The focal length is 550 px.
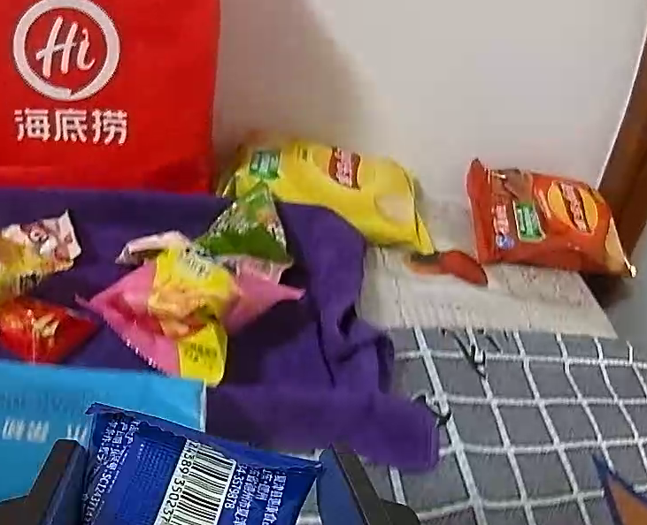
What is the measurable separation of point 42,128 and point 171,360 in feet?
0.76

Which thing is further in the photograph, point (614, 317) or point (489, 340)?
point (614, 317)

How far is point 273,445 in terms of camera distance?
0.949ft

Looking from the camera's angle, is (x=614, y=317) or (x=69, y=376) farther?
(x=614, y=317)

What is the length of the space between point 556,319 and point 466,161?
0.660 ft

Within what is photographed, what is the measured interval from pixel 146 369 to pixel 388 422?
14.5cm

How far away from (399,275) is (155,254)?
0.687ft

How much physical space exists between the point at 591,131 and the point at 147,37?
482mm

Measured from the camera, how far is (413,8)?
0.47m

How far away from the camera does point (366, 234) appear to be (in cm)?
46.7

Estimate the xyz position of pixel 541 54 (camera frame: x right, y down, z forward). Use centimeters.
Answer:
(23.5, -21.6, 50.9)

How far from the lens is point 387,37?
1.603 ft

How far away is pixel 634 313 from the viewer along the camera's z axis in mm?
578

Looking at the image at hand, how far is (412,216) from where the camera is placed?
1.583 ft

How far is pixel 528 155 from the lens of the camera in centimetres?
57.5

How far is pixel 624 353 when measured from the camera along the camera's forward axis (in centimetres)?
42.2

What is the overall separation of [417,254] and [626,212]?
29.9cm

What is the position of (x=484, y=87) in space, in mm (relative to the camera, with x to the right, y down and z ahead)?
(171, -179, 527)

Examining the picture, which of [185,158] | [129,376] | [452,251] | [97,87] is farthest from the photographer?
[452,251]

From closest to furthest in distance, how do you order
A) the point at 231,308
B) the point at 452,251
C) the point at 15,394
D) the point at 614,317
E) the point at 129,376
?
the point at 15,394
the point at 129,376
the point at 231,308
the point at 452,251
the point at 614,317

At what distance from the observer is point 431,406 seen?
334 millimetres

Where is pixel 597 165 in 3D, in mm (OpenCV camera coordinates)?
(335, -120, 592)

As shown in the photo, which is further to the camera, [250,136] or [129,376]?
[250,136]
